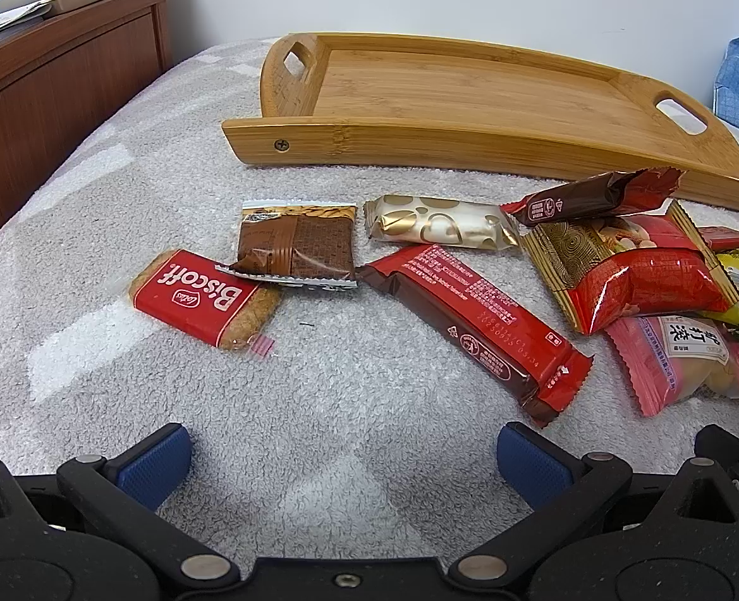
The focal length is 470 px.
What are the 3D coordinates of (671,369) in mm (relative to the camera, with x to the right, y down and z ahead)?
(114, 25, 150)

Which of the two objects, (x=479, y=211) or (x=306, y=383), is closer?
(x=306, y=383)

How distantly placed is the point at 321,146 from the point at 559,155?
0.431 ft

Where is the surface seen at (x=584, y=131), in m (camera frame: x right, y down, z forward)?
(0.155, -0.121, 0.299)

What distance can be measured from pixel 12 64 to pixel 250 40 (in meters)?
0.392

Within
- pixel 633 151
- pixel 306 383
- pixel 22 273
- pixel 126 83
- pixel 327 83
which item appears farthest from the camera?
pixel 126 83

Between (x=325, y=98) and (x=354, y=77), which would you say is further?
(x=354, y=77)

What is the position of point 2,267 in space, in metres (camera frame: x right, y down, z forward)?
(-0.211, -0.021, 0.212)

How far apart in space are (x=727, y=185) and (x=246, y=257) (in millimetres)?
301

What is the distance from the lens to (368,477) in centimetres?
13.9

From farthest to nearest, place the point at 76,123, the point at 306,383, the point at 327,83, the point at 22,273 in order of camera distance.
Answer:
1. the point at 76,123
2. the point at 327,83
3. the point at 22,273
4. the point at 306,383

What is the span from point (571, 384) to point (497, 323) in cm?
3.4

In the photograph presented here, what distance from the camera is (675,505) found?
2.59 inches

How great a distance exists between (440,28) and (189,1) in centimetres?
38.5

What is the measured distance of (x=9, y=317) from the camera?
0.183m

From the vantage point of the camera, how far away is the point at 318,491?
0.135 metres

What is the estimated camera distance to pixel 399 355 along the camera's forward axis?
168mm

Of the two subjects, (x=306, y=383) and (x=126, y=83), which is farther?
(x=126, y=83)

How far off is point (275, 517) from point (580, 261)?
0.480ft

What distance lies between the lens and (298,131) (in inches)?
9.17

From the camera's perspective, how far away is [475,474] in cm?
13.9

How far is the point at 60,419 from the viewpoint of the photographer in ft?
0.479

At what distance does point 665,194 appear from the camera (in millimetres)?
155
